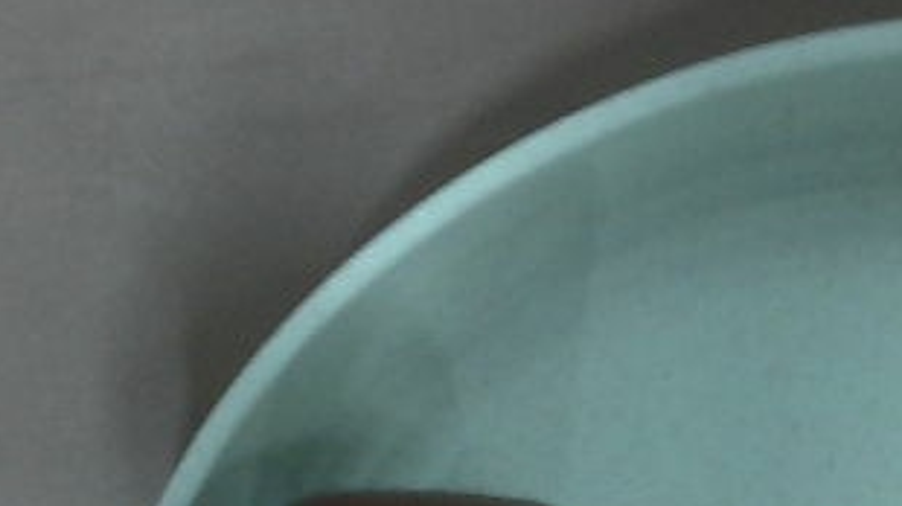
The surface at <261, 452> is 1.9 centimeters above the tabletop.
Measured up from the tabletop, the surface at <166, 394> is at 0.0 centimeters.
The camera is 16.4 centimeters above the tabletop.
